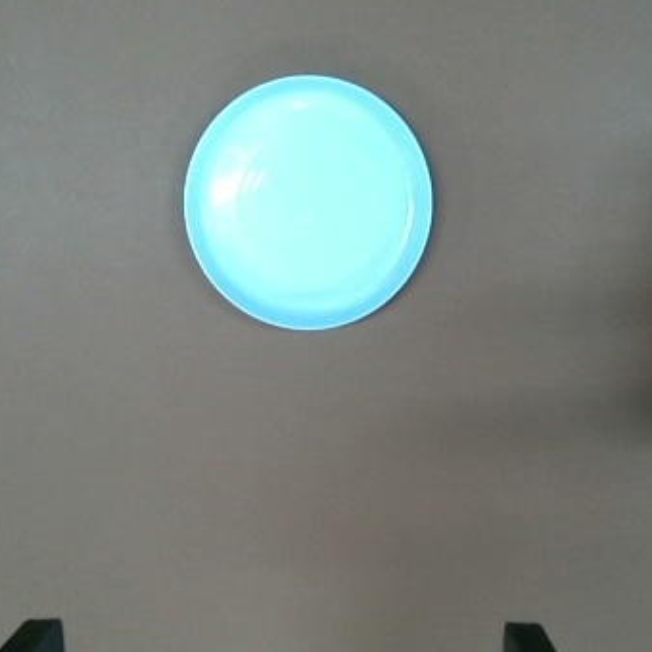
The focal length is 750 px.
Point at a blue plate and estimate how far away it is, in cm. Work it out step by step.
Location: (309, 179)
Edge pixels: (308, 77), (308, 328)
Size in pixels = 328 - 77 = 251 px
Actual size: about 18.4 cm
Distance = focal length * actual size / size in pixels = 750 * 18.4 / 251 = 55.0 cm
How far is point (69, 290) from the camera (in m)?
0.589
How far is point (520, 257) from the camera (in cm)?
57.6
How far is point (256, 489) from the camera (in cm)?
61.9
